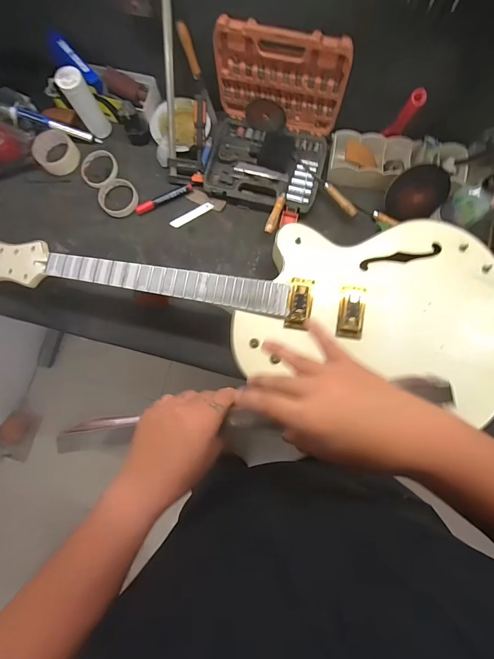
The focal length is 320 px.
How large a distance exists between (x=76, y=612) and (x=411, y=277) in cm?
63.0

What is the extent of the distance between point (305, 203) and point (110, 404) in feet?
2.838

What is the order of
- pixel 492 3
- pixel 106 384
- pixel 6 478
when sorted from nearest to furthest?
pixel 492 3 → pixel 106 384 → pixel 6 478

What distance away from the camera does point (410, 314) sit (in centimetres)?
57.0

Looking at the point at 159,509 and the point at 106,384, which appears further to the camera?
the point at 106,384

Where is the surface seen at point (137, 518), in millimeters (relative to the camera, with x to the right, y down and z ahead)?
(-104, 179, 304)

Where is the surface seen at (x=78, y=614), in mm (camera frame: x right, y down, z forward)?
(-141, 237, 267)

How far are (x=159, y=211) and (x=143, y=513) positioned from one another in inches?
24.58

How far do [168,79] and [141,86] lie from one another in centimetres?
16.6

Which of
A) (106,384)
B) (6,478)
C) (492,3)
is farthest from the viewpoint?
(6,478)

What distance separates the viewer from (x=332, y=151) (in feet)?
2.234

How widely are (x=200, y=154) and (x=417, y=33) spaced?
46.6 centimetres

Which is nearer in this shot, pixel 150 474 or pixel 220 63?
pixel 150 474

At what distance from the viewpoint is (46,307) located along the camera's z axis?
2.353 feet

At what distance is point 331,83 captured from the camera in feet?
1.976

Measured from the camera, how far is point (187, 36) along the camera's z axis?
607 millimetres

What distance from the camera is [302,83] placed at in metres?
0.616

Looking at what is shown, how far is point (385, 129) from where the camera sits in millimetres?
723

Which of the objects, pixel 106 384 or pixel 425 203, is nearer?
pixel 425 203

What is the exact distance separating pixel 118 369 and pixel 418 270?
0.926 metres

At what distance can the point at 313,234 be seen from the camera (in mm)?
590

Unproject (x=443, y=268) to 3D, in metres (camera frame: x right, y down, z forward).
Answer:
(0.360, -0.111, 0.585)

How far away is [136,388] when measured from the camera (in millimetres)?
1134
